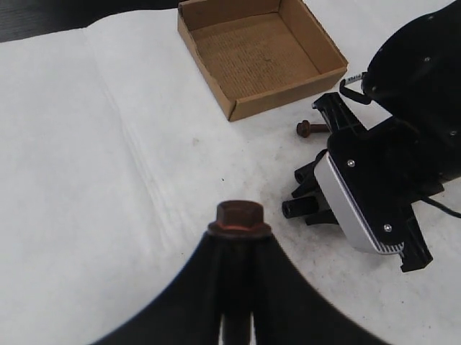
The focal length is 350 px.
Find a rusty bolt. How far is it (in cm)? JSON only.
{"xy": [243, 215], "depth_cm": 10.8}
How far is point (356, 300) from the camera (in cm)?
33.4
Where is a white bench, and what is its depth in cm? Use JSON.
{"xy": [86, 144], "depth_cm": 36.0}
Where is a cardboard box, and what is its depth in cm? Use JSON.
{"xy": [284, 94], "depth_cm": 39.9}
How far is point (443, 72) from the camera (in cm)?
18.6
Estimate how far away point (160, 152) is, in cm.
37.0
